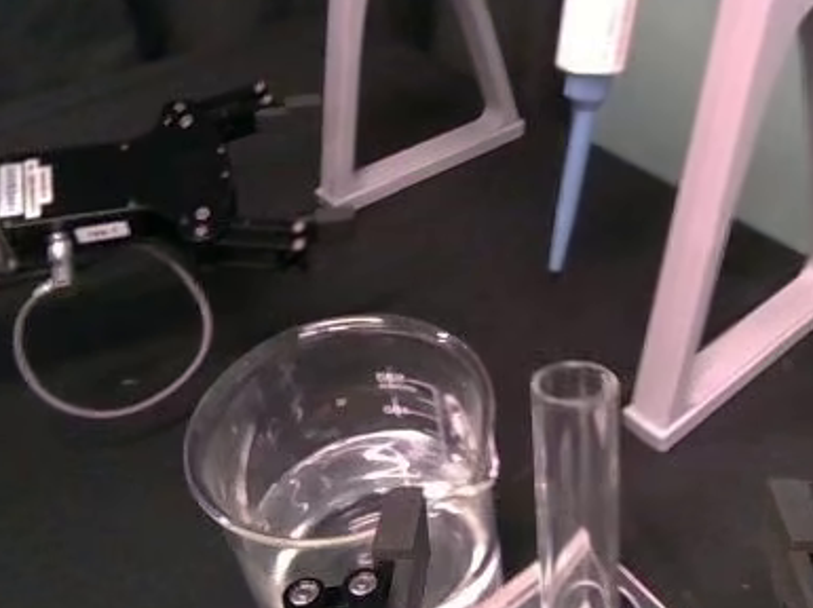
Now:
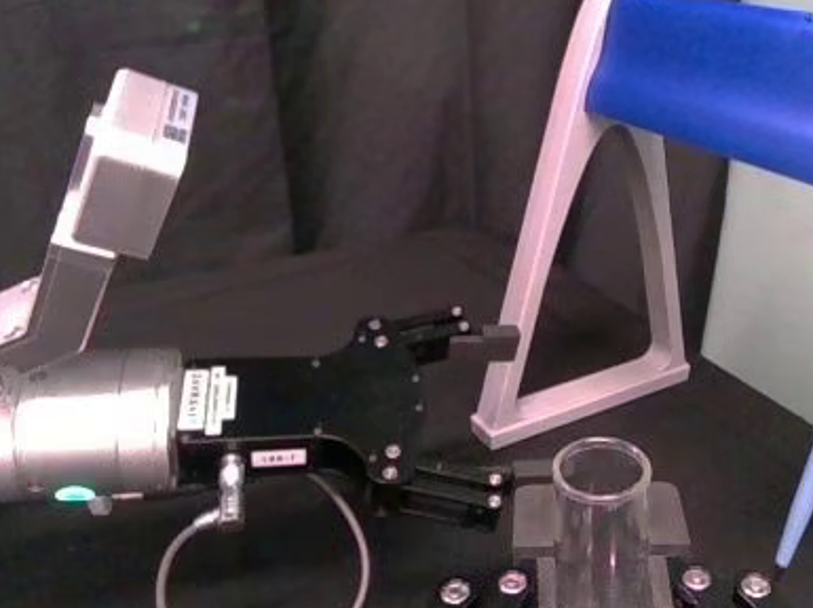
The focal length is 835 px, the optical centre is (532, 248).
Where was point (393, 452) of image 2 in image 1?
[203, 214]
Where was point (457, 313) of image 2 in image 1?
[260, 89]
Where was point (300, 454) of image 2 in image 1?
[122, 227]
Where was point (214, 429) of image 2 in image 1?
[33, 213]
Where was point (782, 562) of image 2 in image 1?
[554, 266]
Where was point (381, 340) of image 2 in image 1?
[186, 120]
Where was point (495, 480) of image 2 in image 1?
[298, 227]
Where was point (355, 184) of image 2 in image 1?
out of view
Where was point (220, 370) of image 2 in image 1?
[33, 162]
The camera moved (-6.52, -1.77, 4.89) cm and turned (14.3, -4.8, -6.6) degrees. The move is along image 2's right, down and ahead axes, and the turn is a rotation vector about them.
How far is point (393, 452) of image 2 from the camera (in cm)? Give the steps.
Match in image 1: (203, 214)
Lens distortion: small
Without the rotation = (203, 214) rotated by (-14.3, 4.8, 6.6) degrees = (271, 389)
Parallax in x = 271 − 393 = -122 px
Pixels from centre = 271 − 532 = -261 px
Depth = (focal length × move right − pixels from centre × move ahead) ÷ parallax = (835 × (-6.52) − (-261) × 4.89) ÷ (-122) = (-5444.2 − (-1276.29)) ÷ (-122) = -4167.91 ÷ (-122) = 34.2 cm
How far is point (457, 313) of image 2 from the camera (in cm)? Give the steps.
Match in image 1: (260, 89)
Lens distortion: small
Without the rotation = (260, 89) rotated by (-14.3, 4.8, 6.6) degrees = (347, 275)
Parallax in x = 347 − 457 = -110 px
Pixels from centre = 347 − 532 = -185 px
Depth = (focal length × move right − pixels from centre × move ahead) ÷ parallax = (835 × (-6.52) − (-185) × 4.89) ÷ (-110) = (-5444.2 − (-904.65)) ÷ (-110) = -4539.55 ÷ (-110) = 41.3 cm
